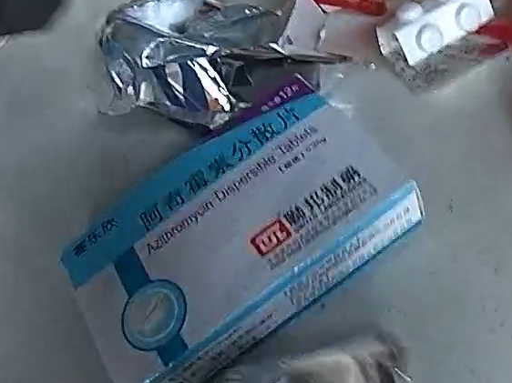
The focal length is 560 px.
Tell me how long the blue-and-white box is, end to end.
About 10.2 cm
